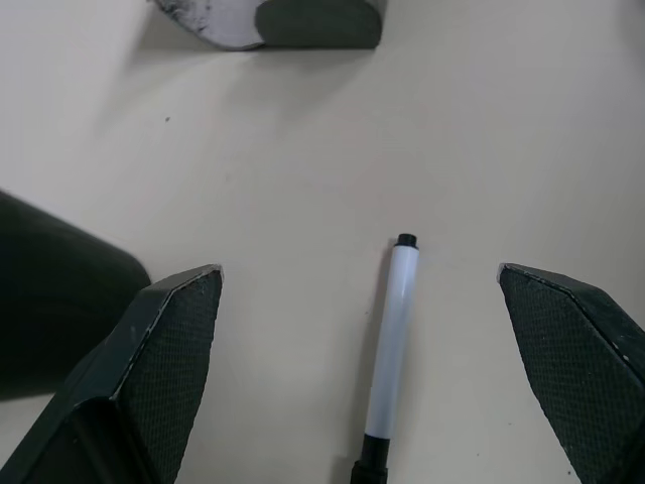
From the look of it, the spot at pixel (185, 23) is 190 millimeters from the camera.
The depth of the spot at pixel (599, 356) is 65 millimeters.
The spot at pixel (185, 23) and the spot at pixel (353, 256) are 141 millimeters apart.
